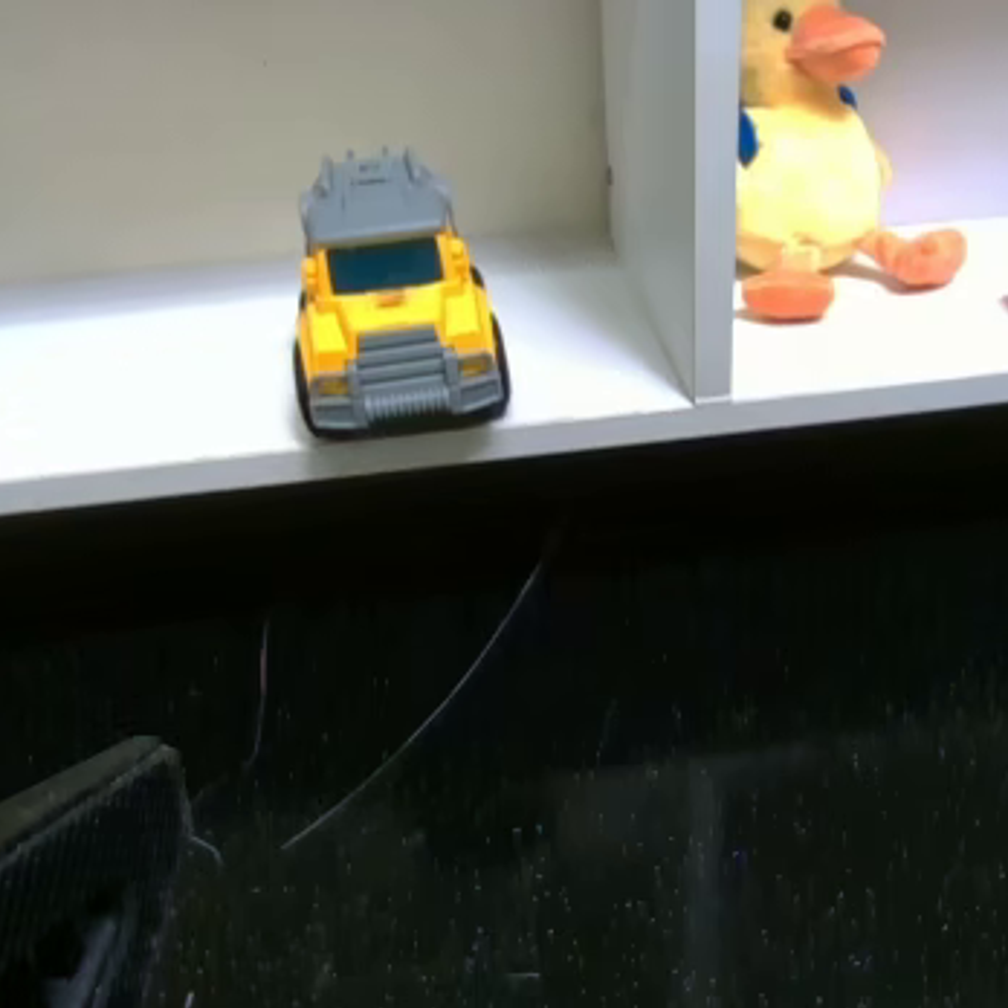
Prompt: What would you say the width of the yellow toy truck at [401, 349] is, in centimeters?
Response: Something like 5.2 cm.

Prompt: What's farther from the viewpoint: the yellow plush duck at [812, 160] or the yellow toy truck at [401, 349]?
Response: The yellow plush duck is farther.

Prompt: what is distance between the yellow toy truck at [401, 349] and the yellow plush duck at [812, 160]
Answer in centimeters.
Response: About 18.0 cm, straight-line.

